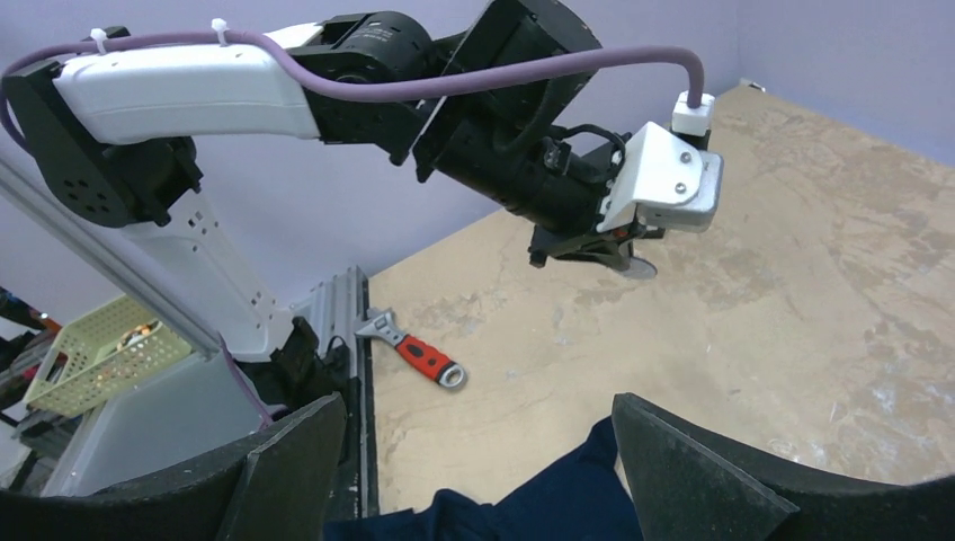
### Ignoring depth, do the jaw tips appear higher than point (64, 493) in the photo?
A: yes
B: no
A: yes

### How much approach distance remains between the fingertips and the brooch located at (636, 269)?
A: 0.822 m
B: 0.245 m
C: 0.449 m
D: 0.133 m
B: 0.245 m

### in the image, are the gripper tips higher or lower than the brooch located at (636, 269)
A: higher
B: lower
B: lower

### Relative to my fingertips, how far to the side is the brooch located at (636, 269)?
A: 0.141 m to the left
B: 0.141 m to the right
B: 0.141 m to the right

